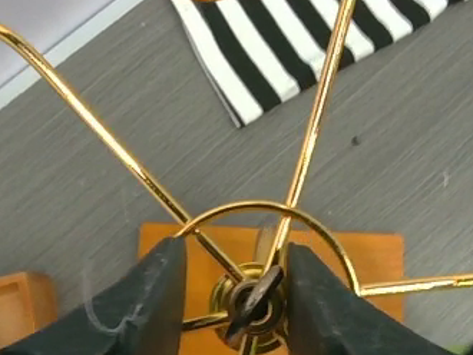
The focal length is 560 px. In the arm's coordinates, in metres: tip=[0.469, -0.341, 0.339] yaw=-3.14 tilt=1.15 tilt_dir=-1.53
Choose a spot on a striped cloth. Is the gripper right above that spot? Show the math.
Striped cloth: pixel (261, 40)
Where the gripper would land: (266, 311)
Error right in the picture ≈ -0.003 m
Error up in the picture ≈ 0.237 m
Picture right, in the arm's axes = (cos(yaw), sin(yaw)) = (cos(-3.14), sin(-3.14)) = (-1.000, -0.002)
Picture up, in the arm's axes = (-sin(yaw), cos(yaw)) = (0.002, -1.000)
Move = error right × picture right + error up × picture up = -0.003 × (-1.000, -0.002) + 0.237 × (0.002, -1.000) = (0.003, -0.237) m
Goal = tip + move = (0.469, -0.341) + (0.003, -0.237) = (0.472, -0.578) m
Distance to move = √(0.003² + (-0.237)²) = 0.237 m
Lined up (within 0.02 m)? 0.237 ≥ 0.02, so no
